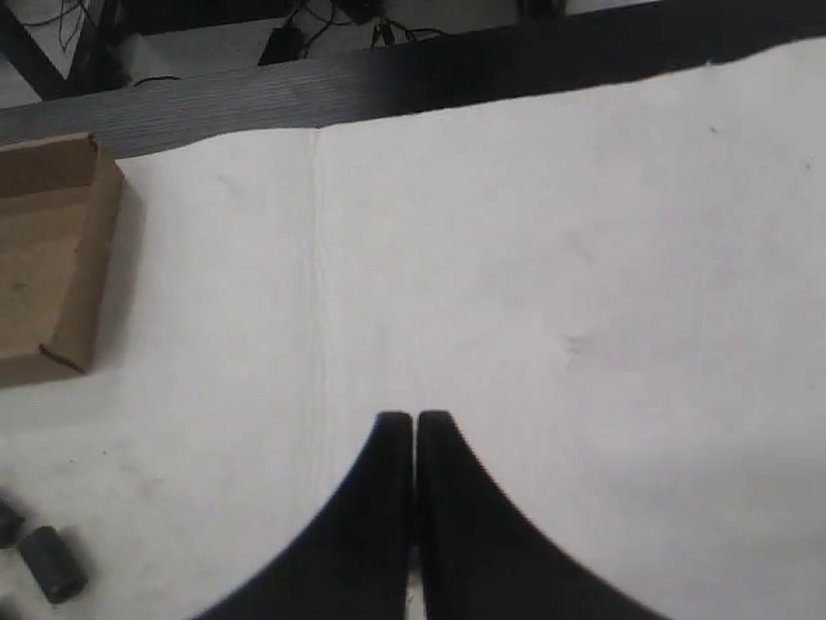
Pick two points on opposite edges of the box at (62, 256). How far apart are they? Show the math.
Physical span ≈ 15.8 cm
Edges: (62, 136), (62, 379)
Span in pixels = 379 − 136 = 243 px
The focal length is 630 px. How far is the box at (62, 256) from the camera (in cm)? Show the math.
Distance = focal length × physical span ÷ span in pixels = 630 × 15.8 ÷ 243 = 41.0 cm
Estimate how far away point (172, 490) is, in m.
0.328
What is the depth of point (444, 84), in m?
0.430
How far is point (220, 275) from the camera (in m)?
0.390
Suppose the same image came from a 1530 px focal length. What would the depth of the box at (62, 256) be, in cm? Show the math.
Distance = focal length × physical span ÷ span in pixels = 1530 × 15.8 ÷ 243 = 99.5 cm
